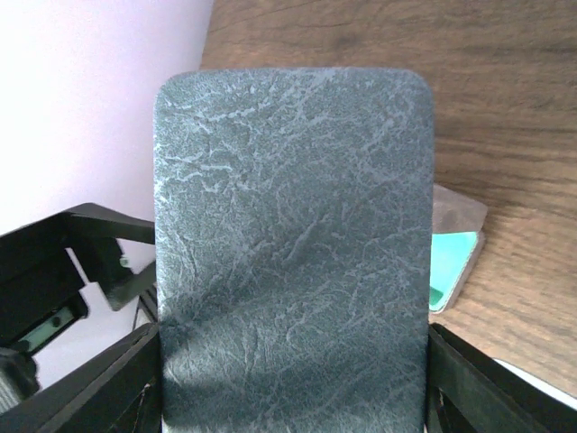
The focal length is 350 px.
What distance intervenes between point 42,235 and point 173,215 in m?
0.150

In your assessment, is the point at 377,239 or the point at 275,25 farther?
the point at 275,25

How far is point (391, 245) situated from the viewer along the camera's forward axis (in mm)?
80

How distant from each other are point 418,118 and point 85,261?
0.200 metres

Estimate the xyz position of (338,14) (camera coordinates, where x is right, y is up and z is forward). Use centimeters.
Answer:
(5.4, 21.1, 36.5)

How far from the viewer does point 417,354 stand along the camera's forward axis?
8.2 cm

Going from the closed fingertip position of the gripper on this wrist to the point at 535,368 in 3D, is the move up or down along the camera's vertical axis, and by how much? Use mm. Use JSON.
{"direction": "down", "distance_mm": 58}

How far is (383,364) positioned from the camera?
83mm

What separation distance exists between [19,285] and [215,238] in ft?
0.507

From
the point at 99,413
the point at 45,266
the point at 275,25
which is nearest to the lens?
the point at 99,413

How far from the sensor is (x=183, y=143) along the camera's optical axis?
0.263 feet

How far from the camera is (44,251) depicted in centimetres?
18.7

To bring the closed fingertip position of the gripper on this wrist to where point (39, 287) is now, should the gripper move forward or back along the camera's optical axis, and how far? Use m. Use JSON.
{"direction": "forward", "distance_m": 0.090}

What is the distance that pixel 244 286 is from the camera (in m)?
0.082

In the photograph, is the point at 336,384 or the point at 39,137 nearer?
the point at 336,384

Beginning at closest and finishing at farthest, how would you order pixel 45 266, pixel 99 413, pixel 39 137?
pixel 99 413, pixel 45 266, pixel 39 137

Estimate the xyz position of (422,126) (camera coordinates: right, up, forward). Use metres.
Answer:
(0.030, 0.020, 0.078)

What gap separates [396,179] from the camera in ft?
0.257

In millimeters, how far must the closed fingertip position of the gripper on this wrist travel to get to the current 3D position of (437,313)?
195

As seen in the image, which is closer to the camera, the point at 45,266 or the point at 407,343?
the point at 407,343

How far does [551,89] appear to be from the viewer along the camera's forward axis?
21.8cm

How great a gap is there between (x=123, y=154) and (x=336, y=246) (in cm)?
63.4

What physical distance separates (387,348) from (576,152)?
0.205 metres

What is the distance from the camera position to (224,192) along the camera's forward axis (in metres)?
0.080

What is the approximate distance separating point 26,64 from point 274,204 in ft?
2.016

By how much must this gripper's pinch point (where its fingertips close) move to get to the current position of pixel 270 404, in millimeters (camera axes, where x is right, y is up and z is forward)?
(-5, -11, -11)

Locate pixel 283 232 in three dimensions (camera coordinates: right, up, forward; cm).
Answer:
(-0.1, -0.4, 8.1)
